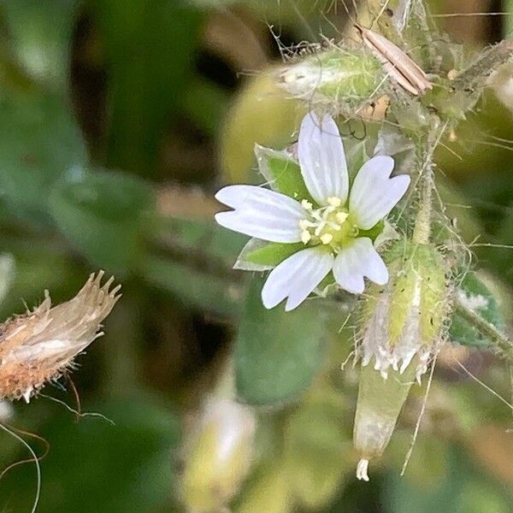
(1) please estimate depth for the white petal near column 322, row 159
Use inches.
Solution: about 2.7 inches
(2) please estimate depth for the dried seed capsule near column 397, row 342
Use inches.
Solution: about 2.5 inches
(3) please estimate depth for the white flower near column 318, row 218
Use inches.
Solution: about 2.7 inches
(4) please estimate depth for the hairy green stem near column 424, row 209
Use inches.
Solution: about 2.6 inches
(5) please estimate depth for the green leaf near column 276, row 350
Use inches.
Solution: about 3.1 inches
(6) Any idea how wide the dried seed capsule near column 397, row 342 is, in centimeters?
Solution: about 0.3 centimeters
